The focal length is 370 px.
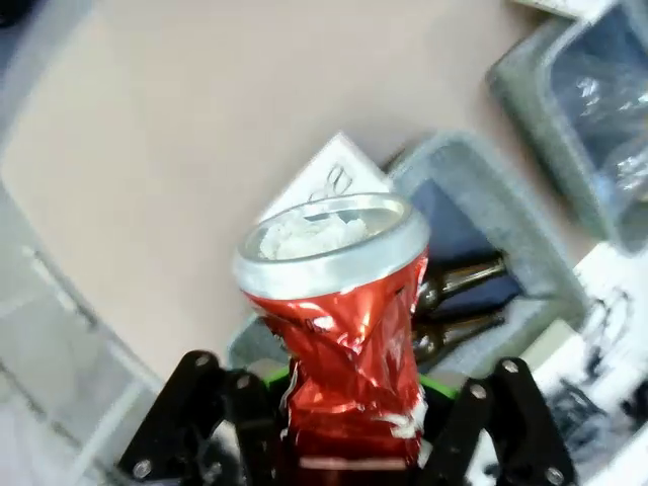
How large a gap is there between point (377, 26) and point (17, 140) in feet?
1.50

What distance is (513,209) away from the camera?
28.5cm

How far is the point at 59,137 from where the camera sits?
34.3 centimetres

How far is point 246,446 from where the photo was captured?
82mm

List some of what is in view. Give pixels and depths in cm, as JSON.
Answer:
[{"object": "dented red can", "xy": [349, 335], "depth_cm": 8.7}]

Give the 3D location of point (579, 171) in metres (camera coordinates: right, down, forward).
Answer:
(0.214, -0.064, 0.250)

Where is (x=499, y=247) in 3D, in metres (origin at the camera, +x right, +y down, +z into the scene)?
(0.180, -0.001, 0.348)

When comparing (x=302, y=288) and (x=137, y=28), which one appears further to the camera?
(x=137, y=28)

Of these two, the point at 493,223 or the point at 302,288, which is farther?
the point at 493,223

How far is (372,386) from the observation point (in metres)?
0.09

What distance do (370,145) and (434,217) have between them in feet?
0.31

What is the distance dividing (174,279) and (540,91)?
0.40 meters

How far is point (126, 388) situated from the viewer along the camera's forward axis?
1373mm

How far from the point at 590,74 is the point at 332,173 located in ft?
1.04

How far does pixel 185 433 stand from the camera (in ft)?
0.29

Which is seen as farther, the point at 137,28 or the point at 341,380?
the point at 137,28

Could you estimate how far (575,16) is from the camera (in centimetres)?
20.7

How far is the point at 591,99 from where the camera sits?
0.30m
